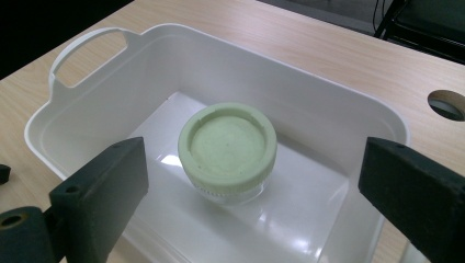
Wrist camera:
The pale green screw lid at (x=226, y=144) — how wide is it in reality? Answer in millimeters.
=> around 76 millimeters
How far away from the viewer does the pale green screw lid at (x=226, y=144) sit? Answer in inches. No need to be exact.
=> around 8 inches
